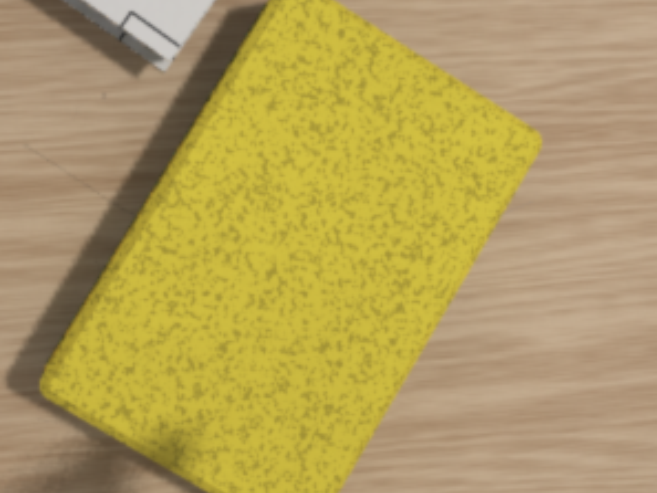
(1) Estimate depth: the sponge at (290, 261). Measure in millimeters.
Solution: 207 mm.
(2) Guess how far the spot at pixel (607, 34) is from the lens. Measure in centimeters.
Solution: 24.8 cm.
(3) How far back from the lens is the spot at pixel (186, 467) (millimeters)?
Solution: 203 mm.
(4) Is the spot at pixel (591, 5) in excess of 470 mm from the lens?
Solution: No.
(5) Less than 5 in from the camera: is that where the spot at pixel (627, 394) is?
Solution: No.
